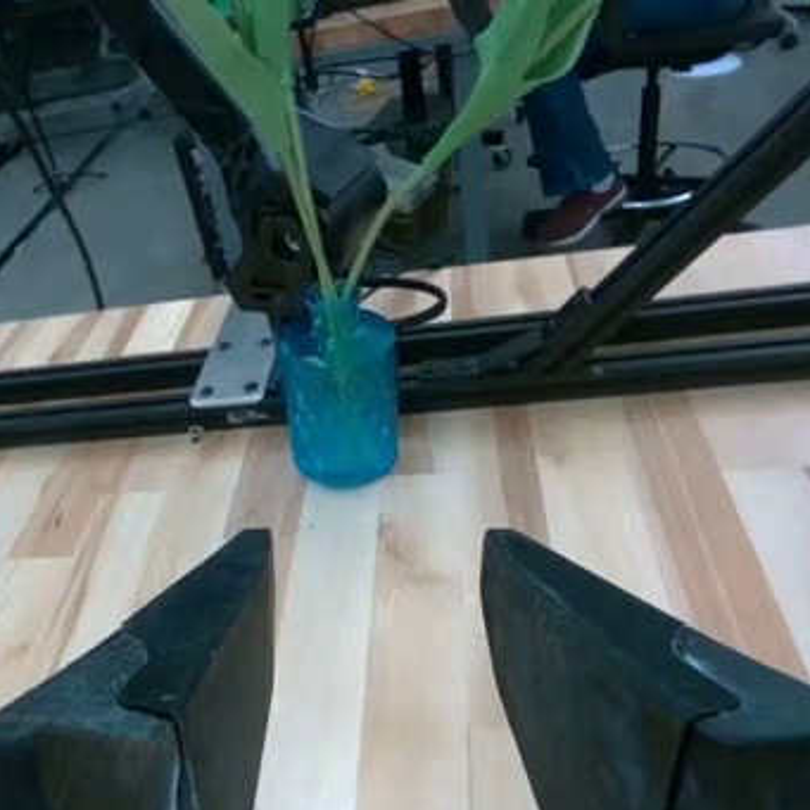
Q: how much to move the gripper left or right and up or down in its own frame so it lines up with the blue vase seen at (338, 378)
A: right by 0.5 centimetres and down by 5.5 centimetres
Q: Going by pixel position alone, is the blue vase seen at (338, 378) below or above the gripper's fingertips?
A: above
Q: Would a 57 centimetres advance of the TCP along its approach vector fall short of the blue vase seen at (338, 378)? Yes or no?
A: no
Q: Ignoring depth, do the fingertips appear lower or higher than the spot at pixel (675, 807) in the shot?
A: higher
